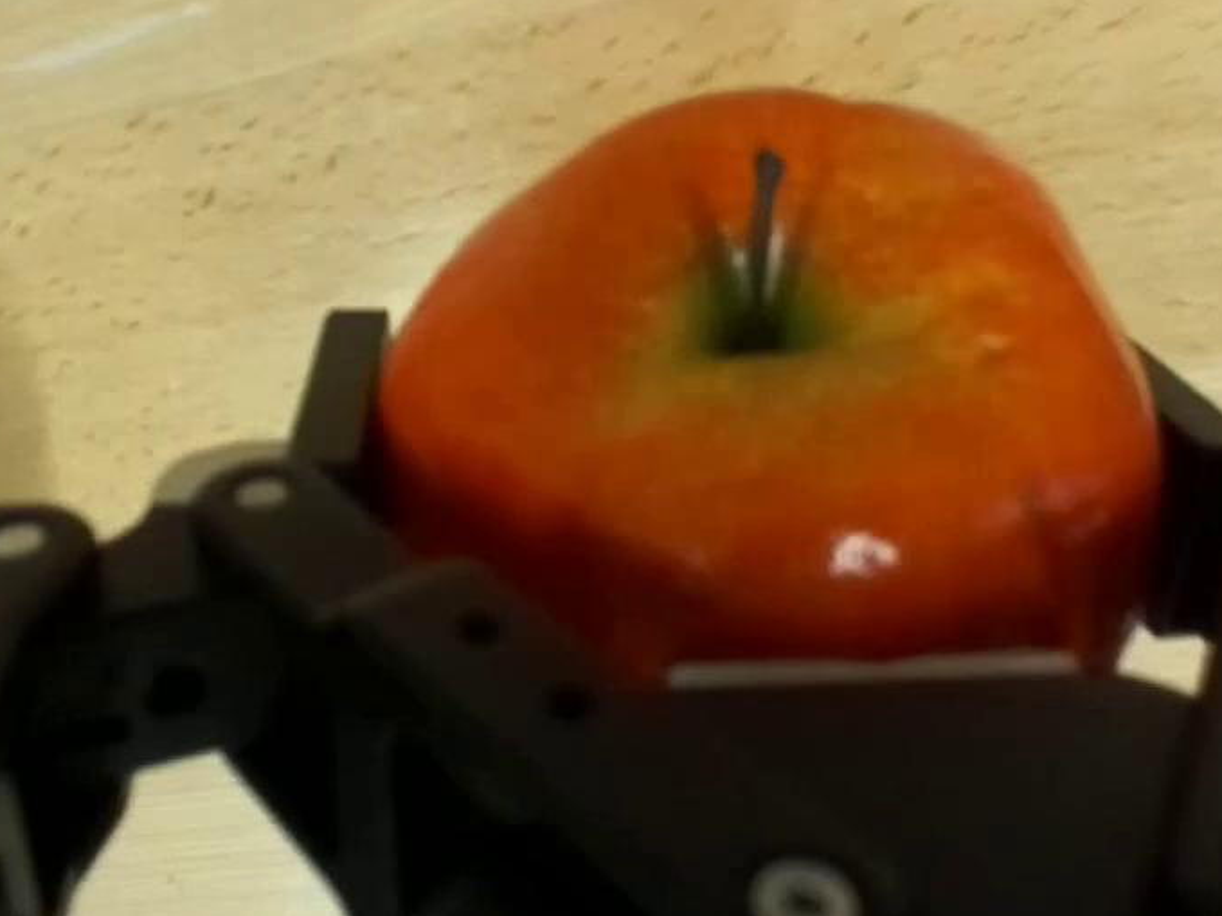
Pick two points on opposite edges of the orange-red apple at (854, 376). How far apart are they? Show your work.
Actual span ≈ 7.3 cm
Edges: (379, 385), (1142, 372)
Apparent span = √((1142 - 379)² + (385 - 372)²) = 763 px
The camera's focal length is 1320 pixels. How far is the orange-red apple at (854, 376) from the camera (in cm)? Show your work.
Depth = focal length × actual span / apparent span = 1320 × 7.3 / 763 = 12.6 cm
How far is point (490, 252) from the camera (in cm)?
13.5
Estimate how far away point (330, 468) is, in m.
0.122
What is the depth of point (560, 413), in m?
0.119
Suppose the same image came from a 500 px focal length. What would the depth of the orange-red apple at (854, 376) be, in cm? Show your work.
Depth = focal length × actual span / apparent span = 500 × 7.3 / 763 = 4.8 cm
